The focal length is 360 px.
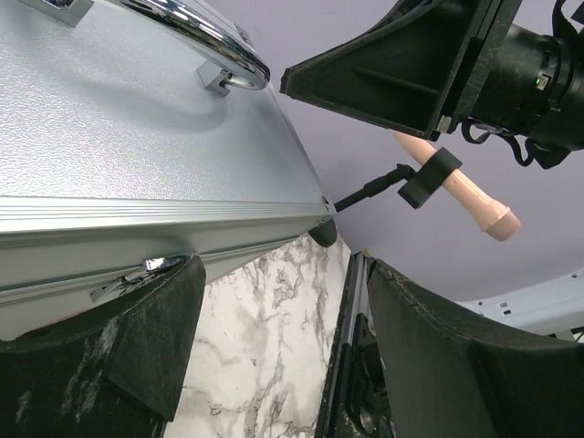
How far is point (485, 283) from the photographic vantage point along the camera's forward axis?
756 mm

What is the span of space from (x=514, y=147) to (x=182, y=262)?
0.847 feet

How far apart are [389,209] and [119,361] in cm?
70.2

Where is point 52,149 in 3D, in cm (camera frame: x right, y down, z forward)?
(-5.9, -1.8, 8.7)

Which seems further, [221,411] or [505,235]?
[505,235]

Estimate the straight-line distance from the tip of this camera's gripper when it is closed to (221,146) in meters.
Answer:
0.060

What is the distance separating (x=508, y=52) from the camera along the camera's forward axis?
198 mm

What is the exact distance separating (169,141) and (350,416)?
428 mm

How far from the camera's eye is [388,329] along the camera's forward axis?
0.115 m

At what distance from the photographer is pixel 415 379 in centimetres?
9.0

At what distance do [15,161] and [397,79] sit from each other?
172 mm

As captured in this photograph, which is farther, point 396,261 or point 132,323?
point 396,261

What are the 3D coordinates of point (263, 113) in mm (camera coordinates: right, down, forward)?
(-19, -68, 221)

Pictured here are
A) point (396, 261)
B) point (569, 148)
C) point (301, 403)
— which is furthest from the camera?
point (396, 261)

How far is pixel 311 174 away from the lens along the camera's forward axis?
0.242 metres

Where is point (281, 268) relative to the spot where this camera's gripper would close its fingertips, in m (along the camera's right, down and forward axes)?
(-0.011, 0.041, 0.326)

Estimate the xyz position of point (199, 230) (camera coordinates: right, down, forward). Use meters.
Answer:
(-0.034, 0.003, 0.129)

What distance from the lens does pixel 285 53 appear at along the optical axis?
2.151ft

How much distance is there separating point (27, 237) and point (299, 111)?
0.662 meters

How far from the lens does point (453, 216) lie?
2.346ft

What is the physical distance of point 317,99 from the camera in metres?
0.195

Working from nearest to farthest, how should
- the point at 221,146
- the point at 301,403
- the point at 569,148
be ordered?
the point at 221,146
the point at 569,148
the point at 301,403

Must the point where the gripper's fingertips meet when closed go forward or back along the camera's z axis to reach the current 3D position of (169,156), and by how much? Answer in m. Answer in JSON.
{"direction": "back", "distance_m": 0.025}

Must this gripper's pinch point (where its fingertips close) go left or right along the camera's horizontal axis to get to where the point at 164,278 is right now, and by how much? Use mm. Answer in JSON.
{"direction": "left", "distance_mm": 37}

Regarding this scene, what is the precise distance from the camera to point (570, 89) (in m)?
0.207

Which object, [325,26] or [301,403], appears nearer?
[301,403]

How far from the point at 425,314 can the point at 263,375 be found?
300 mm
